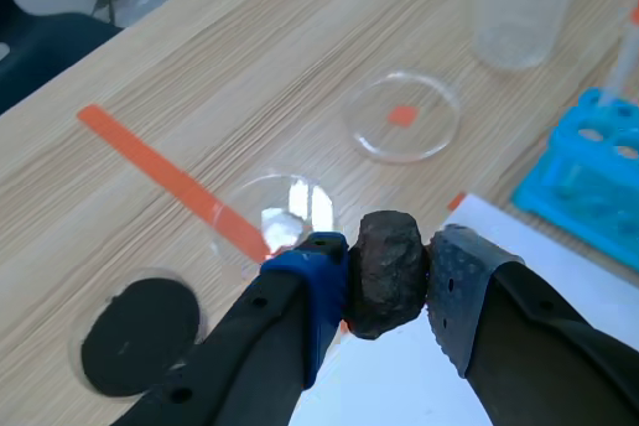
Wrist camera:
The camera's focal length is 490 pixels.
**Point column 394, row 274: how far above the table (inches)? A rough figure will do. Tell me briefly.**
It's 7 inches up.

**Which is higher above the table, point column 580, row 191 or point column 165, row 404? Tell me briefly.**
Point column 165, row 404 is higher.

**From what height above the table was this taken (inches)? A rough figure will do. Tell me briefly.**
The camera is at 12 inches.

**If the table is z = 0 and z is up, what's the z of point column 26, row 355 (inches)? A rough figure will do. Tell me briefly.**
Its height is 0 inches.

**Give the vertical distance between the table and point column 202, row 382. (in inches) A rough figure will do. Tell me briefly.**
Its height is 9 inches.

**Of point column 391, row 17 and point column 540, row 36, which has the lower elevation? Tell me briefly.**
Point column 391, row 17 is lower.

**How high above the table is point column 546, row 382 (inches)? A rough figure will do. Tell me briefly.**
It's 8 inches up.

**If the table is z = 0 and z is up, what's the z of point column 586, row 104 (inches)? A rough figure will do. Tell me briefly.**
Its height is 3 inches.

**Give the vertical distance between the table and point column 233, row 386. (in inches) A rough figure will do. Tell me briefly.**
It's 9 inches up.

